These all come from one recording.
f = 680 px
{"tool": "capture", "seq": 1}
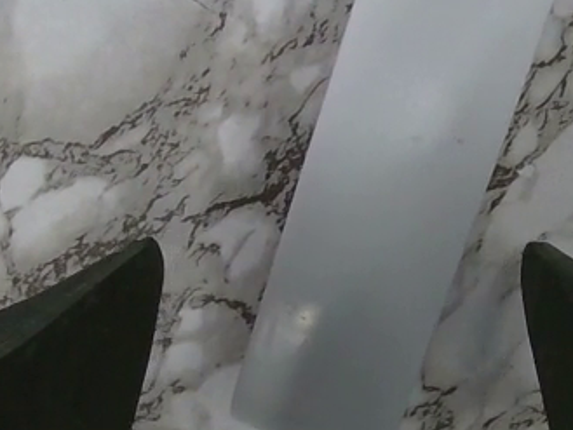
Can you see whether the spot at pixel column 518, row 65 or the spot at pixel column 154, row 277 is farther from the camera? the spot at pixel column 154, row 277
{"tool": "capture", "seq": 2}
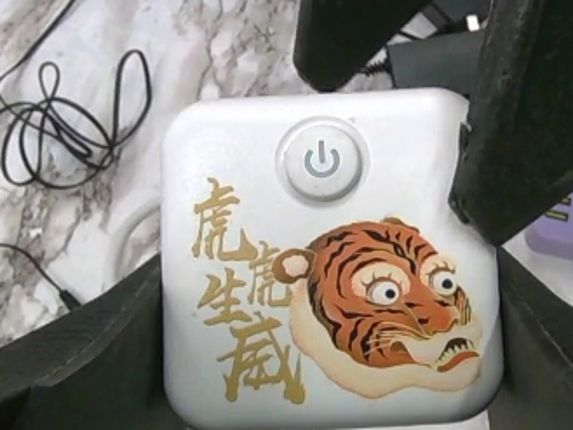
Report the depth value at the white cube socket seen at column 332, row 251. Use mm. 111 mm
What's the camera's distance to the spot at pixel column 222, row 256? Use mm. 114 mm
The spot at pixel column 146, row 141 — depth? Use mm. 467 mm
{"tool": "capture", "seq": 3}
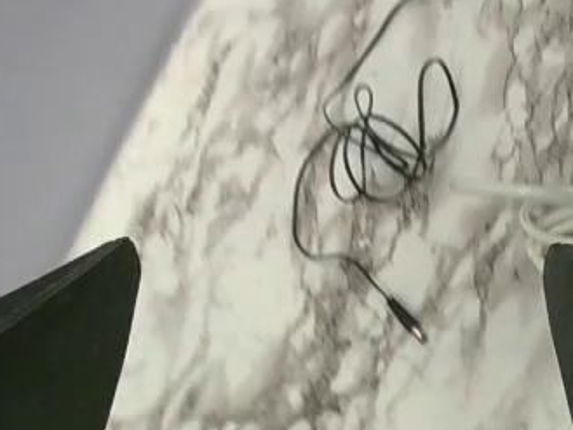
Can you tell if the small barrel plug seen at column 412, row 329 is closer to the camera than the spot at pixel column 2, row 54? yes
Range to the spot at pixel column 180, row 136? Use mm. 633 mm
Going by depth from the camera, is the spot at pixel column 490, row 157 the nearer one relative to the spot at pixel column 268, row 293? yes
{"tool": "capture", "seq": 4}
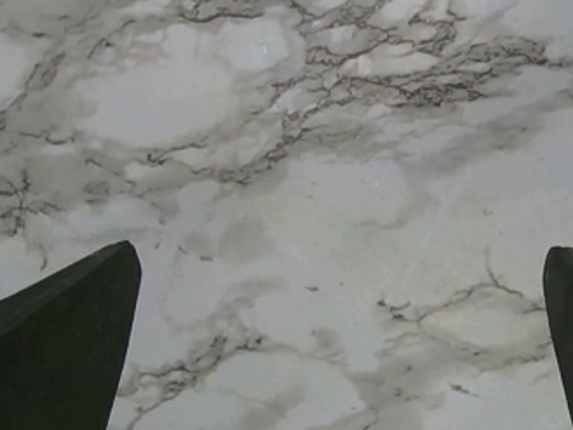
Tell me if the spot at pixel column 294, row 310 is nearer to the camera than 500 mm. yes
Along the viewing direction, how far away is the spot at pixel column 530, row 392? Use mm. 308 mm
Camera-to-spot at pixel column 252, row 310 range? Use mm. 342 mm
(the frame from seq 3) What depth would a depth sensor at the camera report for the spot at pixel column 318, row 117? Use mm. 532 mm
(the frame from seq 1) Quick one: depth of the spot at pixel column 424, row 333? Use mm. 115 mm
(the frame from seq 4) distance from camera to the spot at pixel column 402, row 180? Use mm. 298 mm
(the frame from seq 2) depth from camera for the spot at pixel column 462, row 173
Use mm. 105 mm
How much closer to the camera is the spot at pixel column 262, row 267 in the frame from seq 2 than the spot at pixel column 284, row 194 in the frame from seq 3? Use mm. 418 mm
